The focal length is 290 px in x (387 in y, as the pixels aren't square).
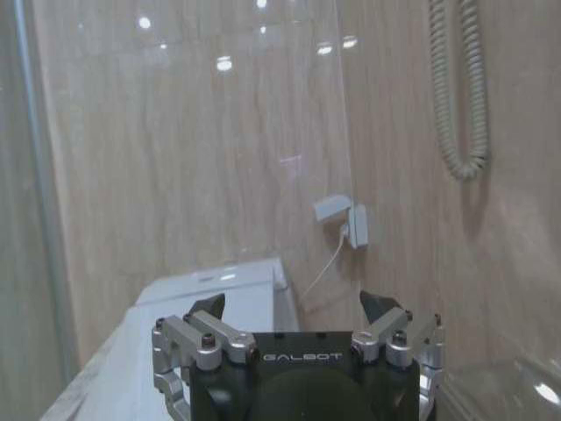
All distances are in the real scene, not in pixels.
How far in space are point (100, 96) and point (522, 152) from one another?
1188mm

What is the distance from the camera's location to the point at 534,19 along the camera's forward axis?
27.7 cm

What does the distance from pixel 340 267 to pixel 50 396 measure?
3.413 ft

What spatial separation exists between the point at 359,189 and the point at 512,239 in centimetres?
64.1

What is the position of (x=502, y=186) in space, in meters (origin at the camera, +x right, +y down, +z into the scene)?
(0.259, -0.025, 0.335)

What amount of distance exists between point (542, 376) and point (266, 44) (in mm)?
979

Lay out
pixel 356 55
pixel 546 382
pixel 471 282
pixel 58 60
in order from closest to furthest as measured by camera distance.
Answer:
pixel 546 382 → pixel 471 282 → pixel 356 55 → pixel 58 60

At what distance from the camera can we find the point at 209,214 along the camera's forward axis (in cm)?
103.1

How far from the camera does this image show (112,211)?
3.346 feet

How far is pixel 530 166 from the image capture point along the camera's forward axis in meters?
0.294

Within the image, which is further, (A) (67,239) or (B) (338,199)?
(A) (67,239)

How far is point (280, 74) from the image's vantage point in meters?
1.014

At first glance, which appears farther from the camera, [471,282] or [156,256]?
[156,256]

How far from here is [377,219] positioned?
2.706 ft

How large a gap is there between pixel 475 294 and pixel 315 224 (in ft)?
2.093

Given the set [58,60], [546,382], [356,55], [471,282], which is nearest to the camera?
[546,382]

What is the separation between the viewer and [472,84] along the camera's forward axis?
1.078 feet

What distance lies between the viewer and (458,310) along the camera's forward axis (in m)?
0.458

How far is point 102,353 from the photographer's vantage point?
0.666 m

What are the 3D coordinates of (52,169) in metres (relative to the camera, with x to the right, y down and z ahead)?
(-0.832, -0.120, 1.012)

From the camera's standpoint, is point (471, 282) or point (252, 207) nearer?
point (471, 282)

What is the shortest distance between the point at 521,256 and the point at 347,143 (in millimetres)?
727

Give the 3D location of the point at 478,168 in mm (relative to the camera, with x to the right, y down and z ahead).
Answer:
(246, -44, 360)
